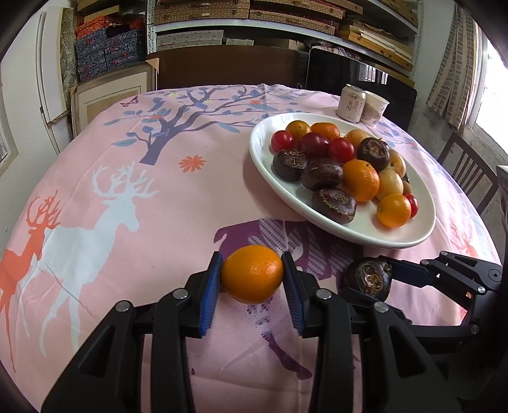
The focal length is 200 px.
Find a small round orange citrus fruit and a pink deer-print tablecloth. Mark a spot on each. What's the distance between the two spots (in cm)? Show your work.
Small round orange citrus fruit: pixel (252, 274), depth: about 9.8 cm
Pink deer-print tablecloth: pixel (126, 190), depth: about 18.1 cm
Difference in the image plane: about 14.6 cm
Depth difference = 18.1 - 9.8 = 8.3 cm
Total distance = sqrt(difference in the image plane^2 + depth difference^2) = sqrt(14.6^2 + 8.3^2) = 16.8 cm
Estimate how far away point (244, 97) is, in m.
0.425
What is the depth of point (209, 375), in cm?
8.6
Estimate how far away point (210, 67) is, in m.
0.873
